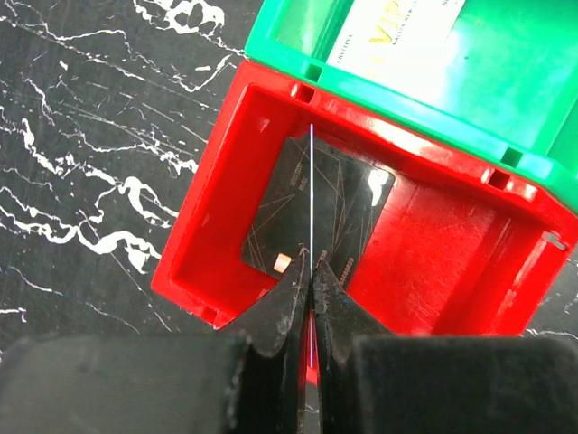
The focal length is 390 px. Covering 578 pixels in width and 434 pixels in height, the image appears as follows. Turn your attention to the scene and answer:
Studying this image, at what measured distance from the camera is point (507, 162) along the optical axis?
153 mm

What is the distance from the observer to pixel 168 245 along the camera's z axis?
0.19m

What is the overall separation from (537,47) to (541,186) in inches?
4.31

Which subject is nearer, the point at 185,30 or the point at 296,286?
the point at 296,286

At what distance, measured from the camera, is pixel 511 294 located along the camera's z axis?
0.18 metres

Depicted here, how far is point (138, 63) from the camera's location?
0.28m

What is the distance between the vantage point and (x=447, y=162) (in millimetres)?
156

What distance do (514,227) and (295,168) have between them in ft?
0.42

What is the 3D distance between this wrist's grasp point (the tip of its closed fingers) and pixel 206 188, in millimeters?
66

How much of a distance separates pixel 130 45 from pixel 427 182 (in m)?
0.23

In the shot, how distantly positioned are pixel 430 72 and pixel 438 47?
0.01 m

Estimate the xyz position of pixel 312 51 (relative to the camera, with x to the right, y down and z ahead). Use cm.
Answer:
(1.3, -9.4, 22.2)

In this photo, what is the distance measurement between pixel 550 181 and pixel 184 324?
241mm

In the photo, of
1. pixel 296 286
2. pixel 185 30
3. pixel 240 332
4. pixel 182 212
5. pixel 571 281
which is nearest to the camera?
pixel 240 332

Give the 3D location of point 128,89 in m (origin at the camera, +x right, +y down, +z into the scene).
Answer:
(-0.113, -0.090, 0.286)

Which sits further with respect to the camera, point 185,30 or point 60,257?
point 60,257

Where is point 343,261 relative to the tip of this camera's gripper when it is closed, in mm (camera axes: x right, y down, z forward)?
(25, 8, 89)

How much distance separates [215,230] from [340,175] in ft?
0.27

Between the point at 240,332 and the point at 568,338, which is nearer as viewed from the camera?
the point at 240,332

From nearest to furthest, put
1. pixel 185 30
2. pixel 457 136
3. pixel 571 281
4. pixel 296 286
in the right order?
pixel 296 286
pixel 457 136
pixel 571 281
pixel 185 30

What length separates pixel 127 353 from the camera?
0.03 m

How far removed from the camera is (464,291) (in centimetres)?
22.3

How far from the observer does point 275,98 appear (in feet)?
0.59

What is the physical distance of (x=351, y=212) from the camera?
235mm

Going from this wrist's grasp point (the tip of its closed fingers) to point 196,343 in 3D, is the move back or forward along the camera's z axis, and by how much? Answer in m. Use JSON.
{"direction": "back", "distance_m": 0.115}

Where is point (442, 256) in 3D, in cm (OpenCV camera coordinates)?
(9.2, 2.4, 22.7)

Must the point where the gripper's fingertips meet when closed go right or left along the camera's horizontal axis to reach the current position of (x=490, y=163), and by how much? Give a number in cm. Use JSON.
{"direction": "right", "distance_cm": 7.2}
